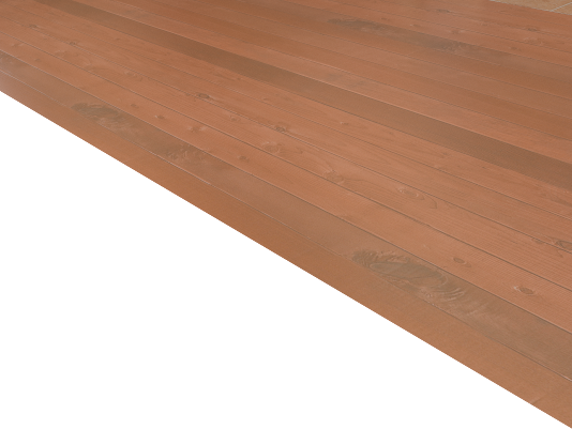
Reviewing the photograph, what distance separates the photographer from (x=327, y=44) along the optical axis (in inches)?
240

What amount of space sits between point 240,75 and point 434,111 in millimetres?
1433

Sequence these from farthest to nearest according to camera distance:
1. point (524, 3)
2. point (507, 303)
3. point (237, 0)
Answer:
point (237, 0), point (524, 3), point (507, 303)

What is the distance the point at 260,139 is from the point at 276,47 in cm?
154

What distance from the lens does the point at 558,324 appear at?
10.1 feet

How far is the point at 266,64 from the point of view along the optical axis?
5.88m

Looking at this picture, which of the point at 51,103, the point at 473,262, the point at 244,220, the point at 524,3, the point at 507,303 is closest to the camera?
the point at 507,303

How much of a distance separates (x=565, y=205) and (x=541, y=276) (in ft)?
1.76

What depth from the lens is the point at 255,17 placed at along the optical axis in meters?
6.89

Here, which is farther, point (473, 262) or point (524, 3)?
point (524, 3)

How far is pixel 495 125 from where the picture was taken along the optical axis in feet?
15.0

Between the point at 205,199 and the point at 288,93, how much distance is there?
4.26ft

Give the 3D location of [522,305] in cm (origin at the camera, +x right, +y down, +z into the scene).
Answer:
(80, 31, 321)

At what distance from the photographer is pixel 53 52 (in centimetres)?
676

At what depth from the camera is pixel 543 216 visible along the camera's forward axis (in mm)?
3718

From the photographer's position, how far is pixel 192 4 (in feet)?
24.5

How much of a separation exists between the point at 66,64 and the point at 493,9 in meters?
2.91

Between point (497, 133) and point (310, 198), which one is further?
point (497, 133)

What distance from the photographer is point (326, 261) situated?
12.0 ft

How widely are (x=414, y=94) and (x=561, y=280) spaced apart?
200 centimetres

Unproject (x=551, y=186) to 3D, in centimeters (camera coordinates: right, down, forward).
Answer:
(111, -12, 393)

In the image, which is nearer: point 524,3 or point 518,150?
point 518,150

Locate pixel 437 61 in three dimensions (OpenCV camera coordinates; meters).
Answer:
(0.89, -0.90, 5.50)
